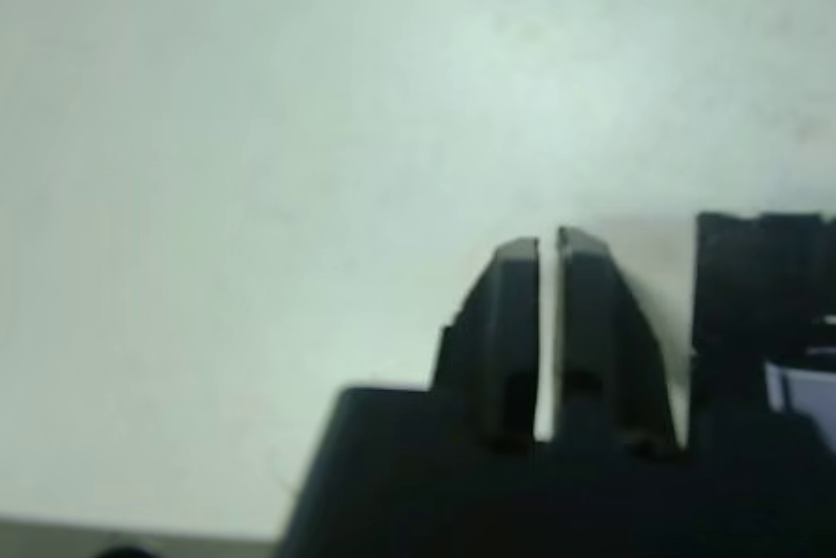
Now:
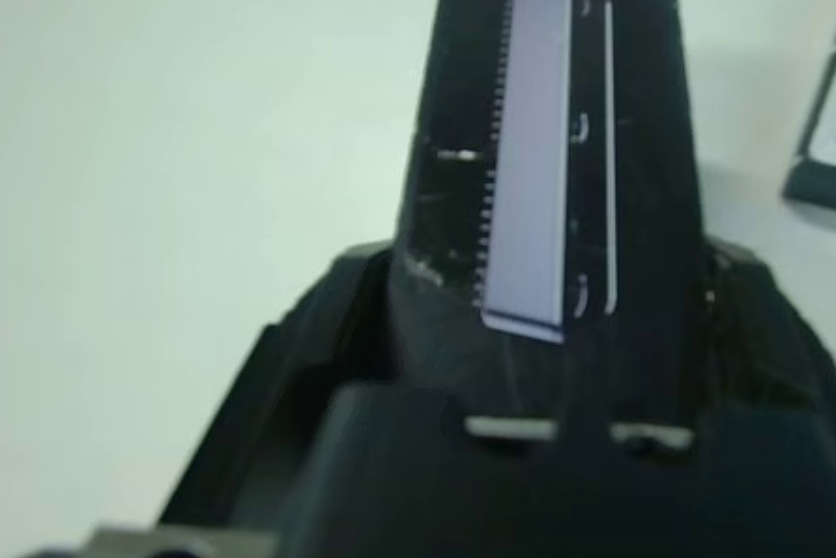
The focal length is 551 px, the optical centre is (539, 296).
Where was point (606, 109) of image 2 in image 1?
out of view
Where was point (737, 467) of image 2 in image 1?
on the gripper
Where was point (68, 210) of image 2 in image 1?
out of view
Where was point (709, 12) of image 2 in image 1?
out of view
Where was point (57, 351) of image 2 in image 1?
out of view
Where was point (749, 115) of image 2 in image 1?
out of view
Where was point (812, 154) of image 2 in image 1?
out of view
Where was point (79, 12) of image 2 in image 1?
out of view
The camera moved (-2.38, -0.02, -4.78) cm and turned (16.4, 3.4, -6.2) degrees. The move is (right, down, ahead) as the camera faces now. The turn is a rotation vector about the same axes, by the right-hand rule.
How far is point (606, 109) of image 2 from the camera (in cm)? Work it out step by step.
Match in image 1: out of view, so can't triangulate
Depth ≈ 10.8 cm
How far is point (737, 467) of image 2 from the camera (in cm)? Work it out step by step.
Match in image 1: it moves with the camera, so can't triangulate
Depth ≈ 5.3 cm
